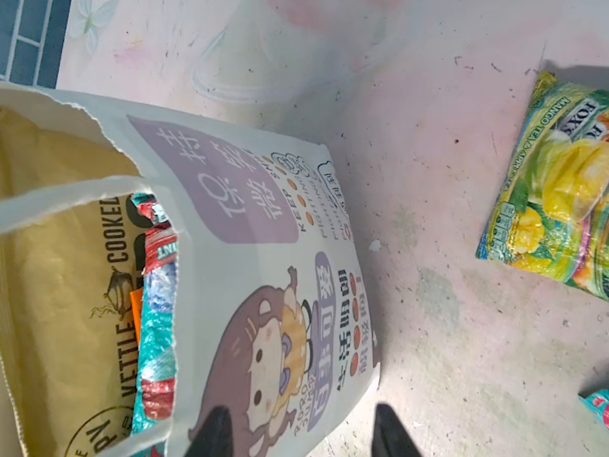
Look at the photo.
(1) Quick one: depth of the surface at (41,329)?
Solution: Approx. 191 millimetres.
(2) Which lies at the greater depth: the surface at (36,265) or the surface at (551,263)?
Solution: The surface at (551,263).
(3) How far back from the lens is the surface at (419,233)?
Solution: Approx. 353 millimetres.
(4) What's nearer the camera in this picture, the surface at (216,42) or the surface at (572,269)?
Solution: The surface at (572,269).
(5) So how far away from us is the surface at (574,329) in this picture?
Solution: Approx. 302 millimetres.
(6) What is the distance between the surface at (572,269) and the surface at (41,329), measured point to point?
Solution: Approx. 300 millimetres.
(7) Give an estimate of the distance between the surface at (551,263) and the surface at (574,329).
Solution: Approx. 57 millimetres.
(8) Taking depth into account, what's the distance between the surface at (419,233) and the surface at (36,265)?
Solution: Approx. 273 millimetres.
